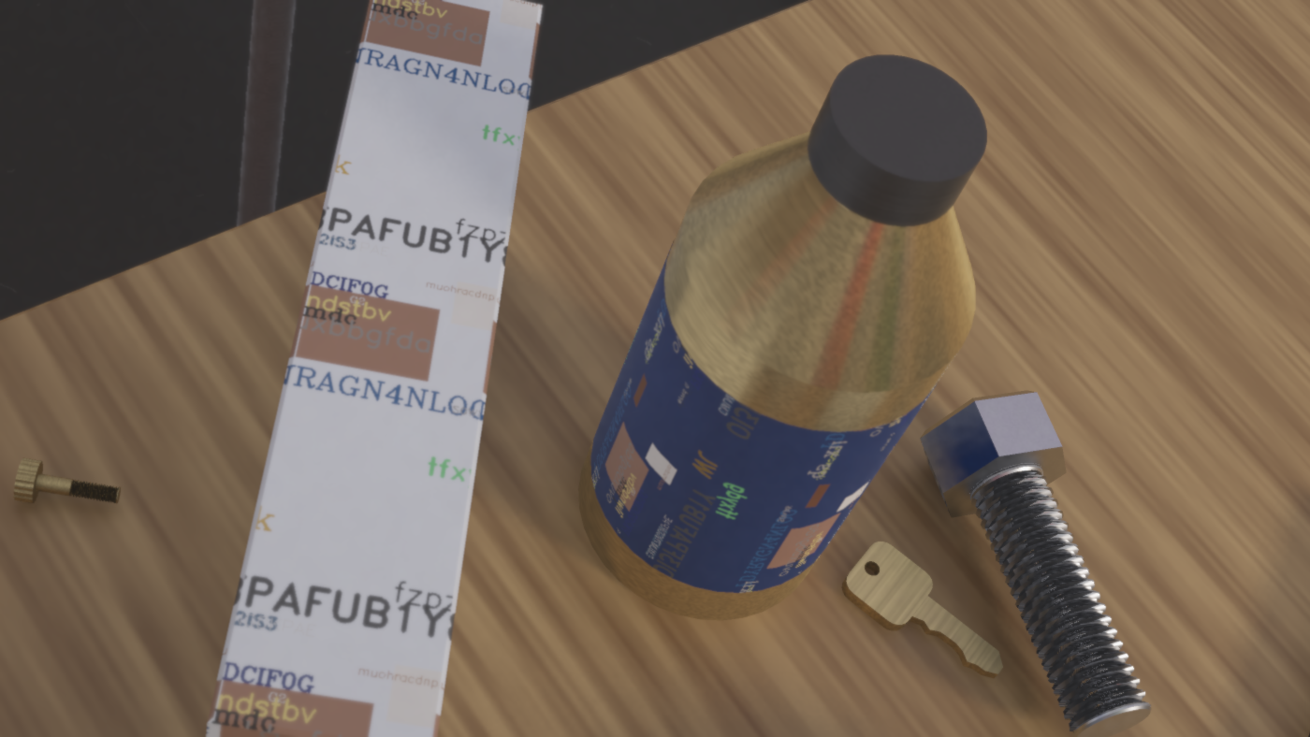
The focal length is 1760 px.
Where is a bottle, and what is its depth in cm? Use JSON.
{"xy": [787, 345], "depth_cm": 33.3}
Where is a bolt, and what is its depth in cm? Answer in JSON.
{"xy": [56, 484], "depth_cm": 39.0}
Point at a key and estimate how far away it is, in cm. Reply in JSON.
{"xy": [912, 603], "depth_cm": 42.9}
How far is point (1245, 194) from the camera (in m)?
0.544
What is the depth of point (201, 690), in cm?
37.8
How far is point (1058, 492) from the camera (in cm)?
46.3
